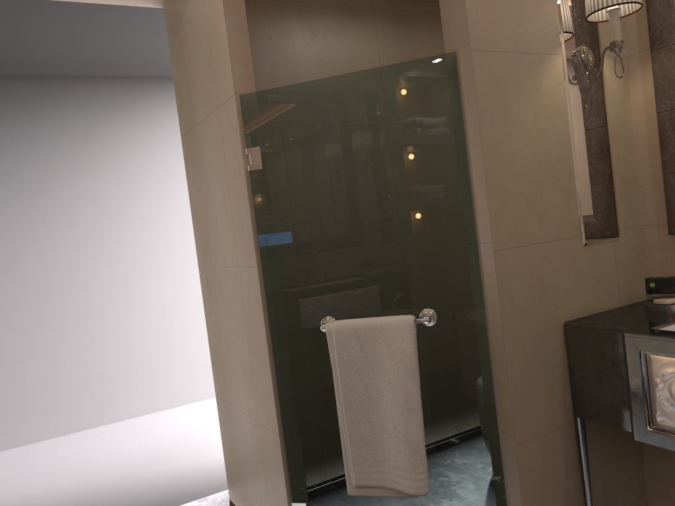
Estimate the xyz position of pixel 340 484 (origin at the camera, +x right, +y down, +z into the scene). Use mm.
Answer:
(25, 1957, 4938)

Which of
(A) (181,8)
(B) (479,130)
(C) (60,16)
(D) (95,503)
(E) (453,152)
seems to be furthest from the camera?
(E) (453,152)

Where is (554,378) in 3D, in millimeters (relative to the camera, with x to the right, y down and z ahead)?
(737, 427, 1989)

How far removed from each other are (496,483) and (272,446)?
2.37 metres

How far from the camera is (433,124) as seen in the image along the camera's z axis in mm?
5354

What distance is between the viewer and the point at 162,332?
15.3 ft

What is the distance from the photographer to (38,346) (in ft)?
13.9

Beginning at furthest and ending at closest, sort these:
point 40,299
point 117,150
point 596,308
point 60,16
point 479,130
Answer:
point 117,150
point 40,299
point 60,16
point 596,308
point 479,130

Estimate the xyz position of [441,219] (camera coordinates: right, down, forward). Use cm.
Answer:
(93, -30, 523)

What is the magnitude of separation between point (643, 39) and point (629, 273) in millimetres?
862

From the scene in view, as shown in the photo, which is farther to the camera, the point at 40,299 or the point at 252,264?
the point at 40,299

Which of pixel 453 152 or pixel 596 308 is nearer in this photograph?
pixel 596 308

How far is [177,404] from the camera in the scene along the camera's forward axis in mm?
4718

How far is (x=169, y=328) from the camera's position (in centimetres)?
470

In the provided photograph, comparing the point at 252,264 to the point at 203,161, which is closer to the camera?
the point at 252,264

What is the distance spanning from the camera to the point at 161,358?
467 centimetres

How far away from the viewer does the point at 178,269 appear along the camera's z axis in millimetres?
4744

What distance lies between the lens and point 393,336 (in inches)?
75.8

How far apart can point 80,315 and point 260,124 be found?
2250 mm

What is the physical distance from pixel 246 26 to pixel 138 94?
2.80 m

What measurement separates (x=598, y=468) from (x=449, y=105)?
3881 millimetres

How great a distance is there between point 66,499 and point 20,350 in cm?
146

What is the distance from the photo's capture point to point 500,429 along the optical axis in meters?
1.95
